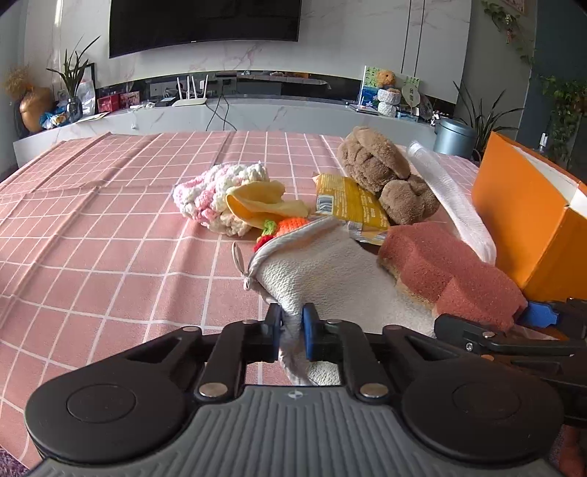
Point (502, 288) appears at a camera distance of 152 mm.
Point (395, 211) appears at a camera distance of 243 mm.
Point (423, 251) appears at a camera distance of 183 mm.
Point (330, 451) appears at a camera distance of 44 mm.
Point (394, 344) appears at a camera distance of 84 mm.
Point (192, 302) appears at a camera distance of 183 mm.
